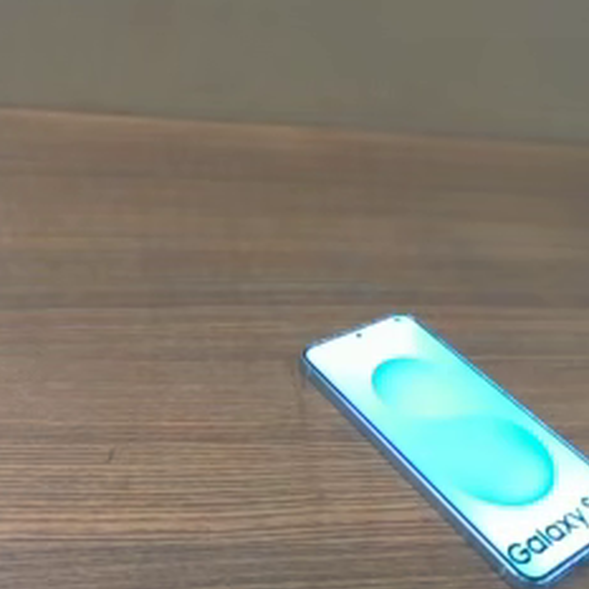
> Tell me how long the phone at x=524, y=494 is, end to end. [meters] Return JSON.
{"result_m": 0.143}
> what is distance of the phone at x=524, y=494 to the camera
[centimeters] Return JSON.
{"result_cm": 32.7}
